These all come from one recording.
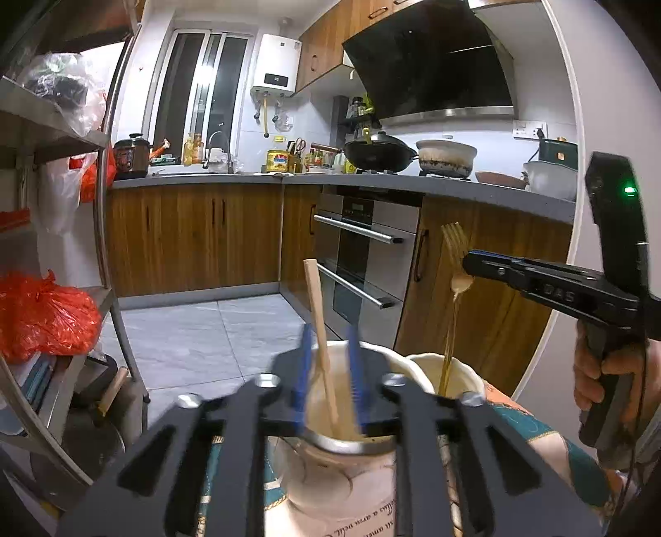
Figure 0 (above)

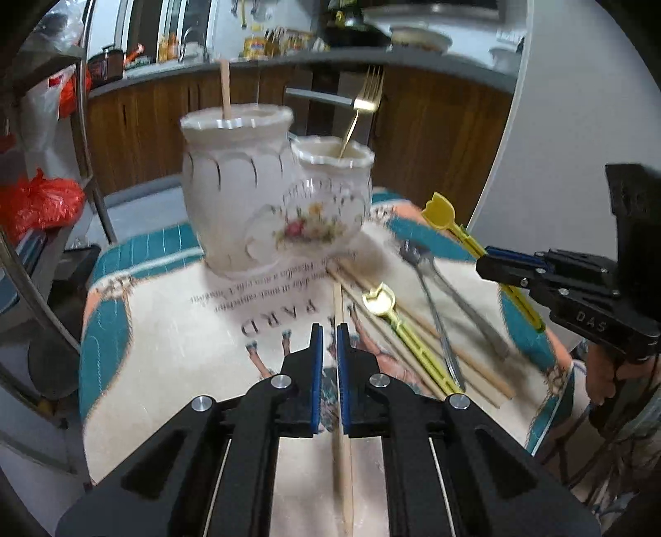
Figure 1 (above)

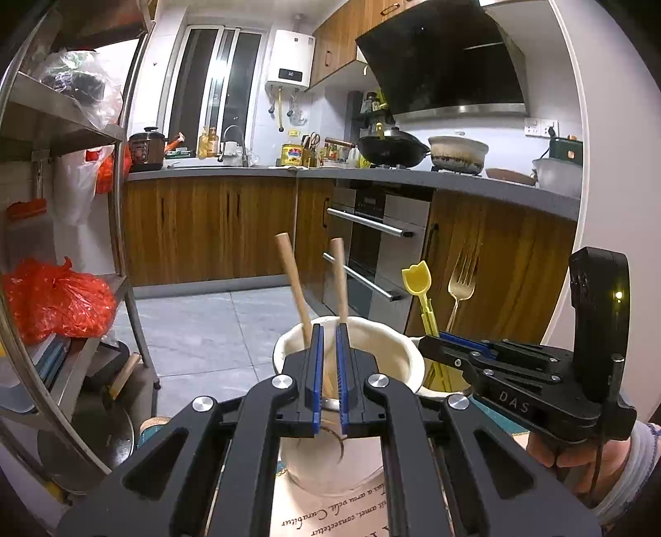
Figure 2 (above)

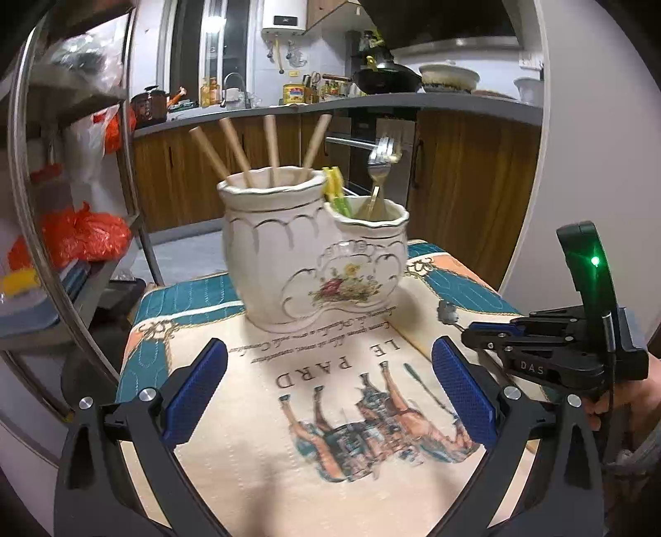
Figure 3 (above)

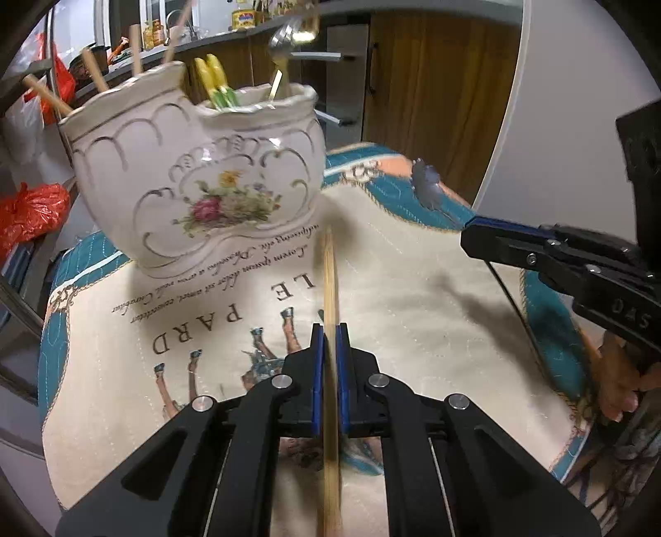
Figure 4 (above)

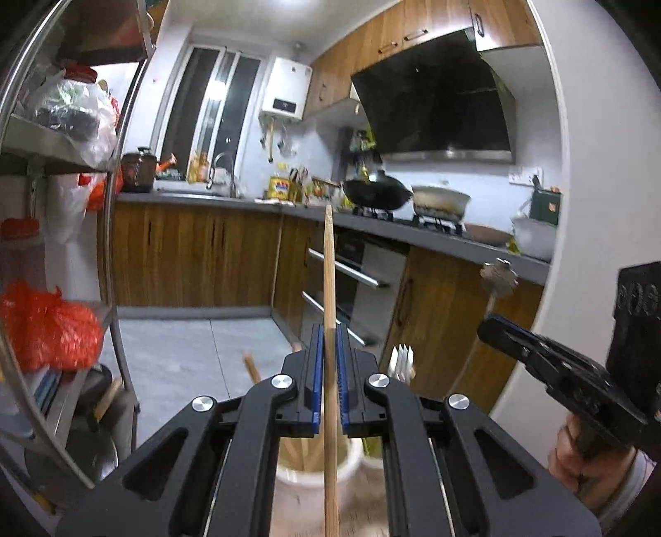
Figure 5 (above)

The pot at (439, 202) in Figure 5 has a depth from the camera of eighty-four centimetres.
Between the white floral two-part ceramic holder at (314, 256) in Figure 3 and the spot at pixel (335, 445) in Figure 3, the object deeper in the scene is the white floral two-part ceramic holder at (314, 256) in Figure 3.
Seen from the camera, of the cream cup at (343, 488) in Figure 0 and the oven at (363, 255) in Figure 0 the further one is the oven.
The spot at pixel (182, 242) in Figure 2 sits one hundred thirty-one centimetres from the camera.
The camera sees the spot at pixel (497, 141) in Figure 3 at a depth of forty centimetres.
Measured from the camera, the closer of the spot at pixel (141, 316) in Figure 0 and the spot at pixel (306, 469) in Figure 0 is the spot at pixel (306, 469) in Figure 0.
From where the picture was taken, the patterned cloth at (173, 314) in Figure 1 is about seventeen centimetres away.
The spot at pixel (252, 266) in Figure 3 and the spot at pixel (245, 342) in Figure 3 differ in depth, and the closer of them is the spot at pixel (252, 266) in Figure 3.
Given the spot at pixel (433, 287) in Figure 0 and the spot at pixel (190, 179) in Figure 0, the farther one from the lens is the spot at pixel (190, 179) in Figure 0.
